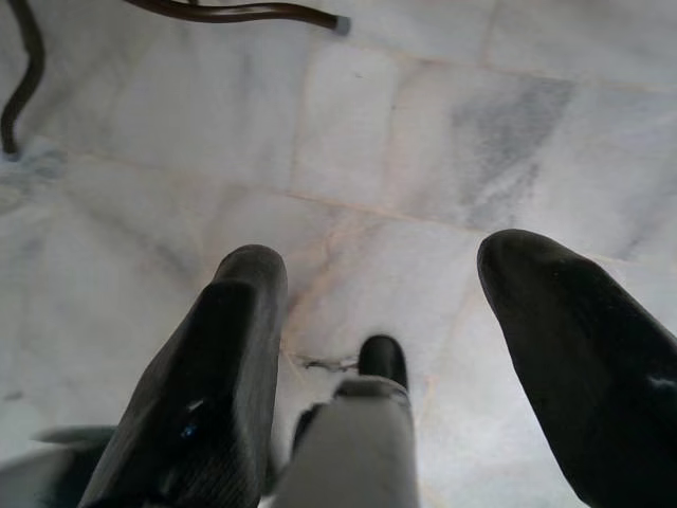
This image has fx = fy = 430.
As far as I can tell, the pale floor seen at (424, 137) is 65.0cm from the camera.
The spot at (194, 201) appears at a camera distance of 71.0cm.
From the camera's viewpoint, the closer of the spot at (266, 413) and the spot at (614, 121) is the spot at (266, 413).
In camera coordinates, the spot at (477, 459) has a depth of 60.0cm.
